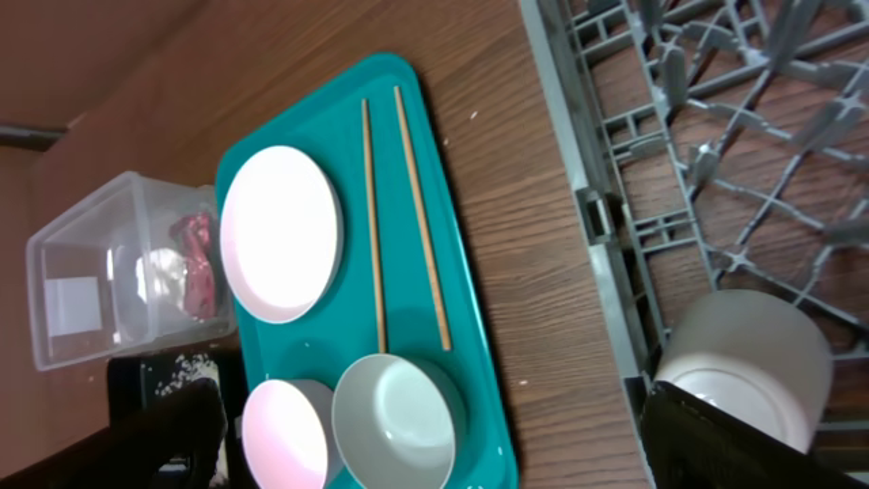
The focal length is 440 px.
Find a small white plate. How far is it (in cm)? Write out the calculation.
Location: (281, 238)
Edge pixels: (281, 147), (281, 322)
Apparent span = 322 - 147 = 175 px
True span ≈ 18.3 cm
Distance = focal length * true span / apparent span = 440 * 18.3 / 175 = 46.0 cm
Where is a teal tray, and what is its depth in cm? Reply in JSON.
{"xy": [308, 348], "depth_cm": 46.1}
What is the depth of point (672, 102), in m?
0.274
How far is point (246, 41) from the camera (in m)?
0.526
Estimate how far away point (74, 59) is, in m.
0.639
